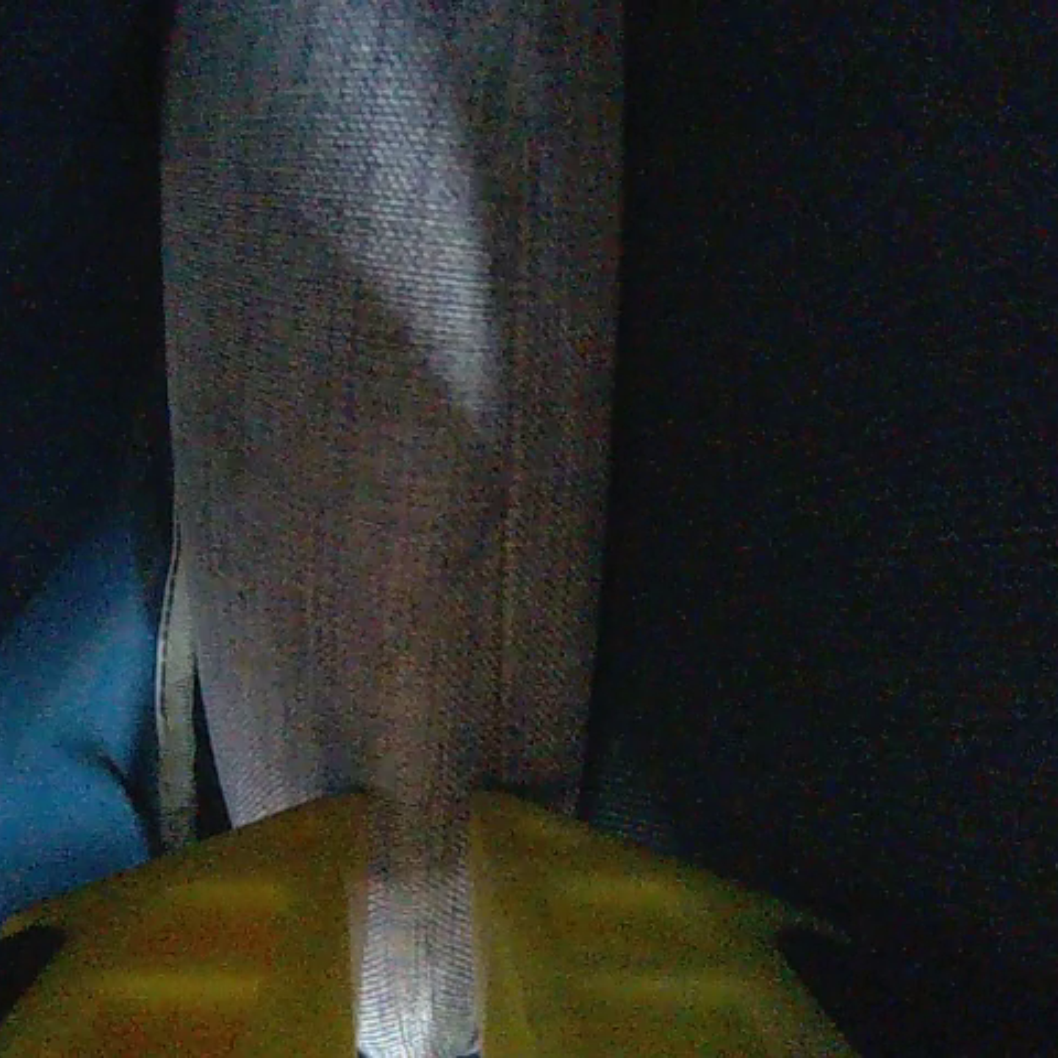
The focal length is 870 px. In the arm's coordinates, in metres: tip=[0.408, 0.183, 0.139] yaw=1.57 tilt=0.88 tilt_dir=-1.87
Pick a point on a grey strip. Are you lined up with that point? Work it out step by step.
Grey strip: pixel (393, 441)
Where the gripper would land, going straight down: (420, 838)
Gap right in the image ≈ -0.002 m
Gap up in the image ≈ 0.043 m
Image right, in the arm's axes = (cos(yaw), sin(yaw)) = (cos(1.57), sin(1.57)) = (0.001, 1.000)
Image up, in the arm's axes = (-sin(yaw), cos(yaw)) = (-1.000, 0.001)
Move = gap right · image right + gap up · image up = -0.002 · (0.001, 1.000) + 0.043 · (-1.000, 0.001) = (-0.043, -0.002) m
Target = tip + move = (0.408, 0.183) + (-0.043, -0.002) = (0.365, 0.181) m
Length of the move = √((-0.043)² + (-0.002)²) = 0.043 m
Lined up (within 0.02 m)? 0.043 ≥ 0.02, so no
